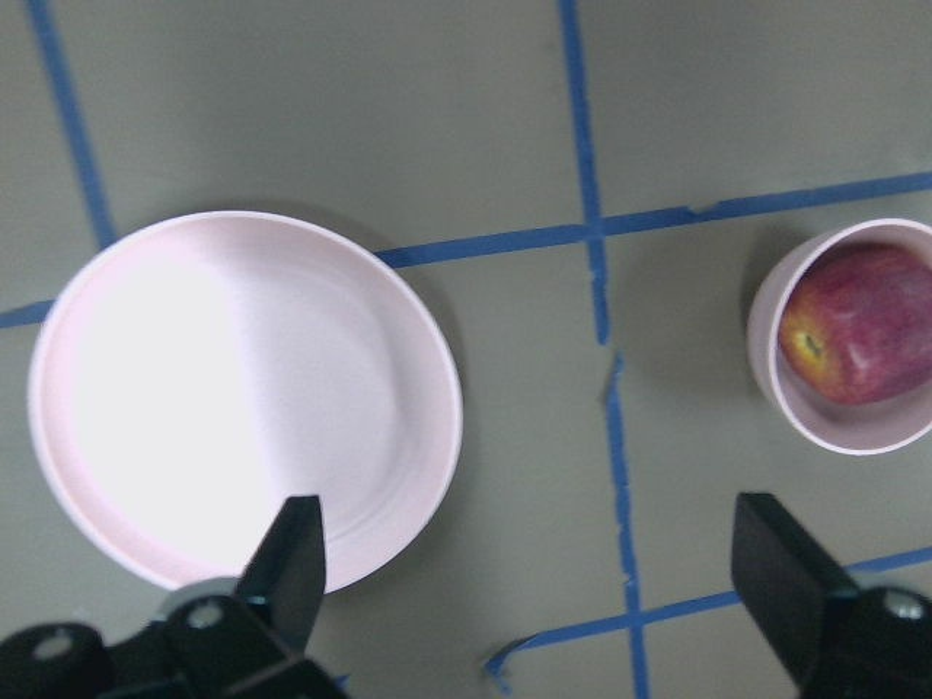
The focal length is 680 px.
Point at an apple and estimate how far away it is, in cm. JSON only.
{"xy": [855, 324], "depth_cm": 32.5}
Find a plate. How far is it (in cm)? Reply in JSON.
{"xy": [235, 363], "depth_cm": 33.8}
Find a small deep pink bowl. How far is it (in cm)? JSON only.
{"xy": [884, 425], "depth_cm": 35.9}
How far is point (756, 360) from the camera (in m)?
0.356
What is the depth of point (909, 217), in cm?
38.7
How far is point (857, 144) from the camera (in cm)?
37.1
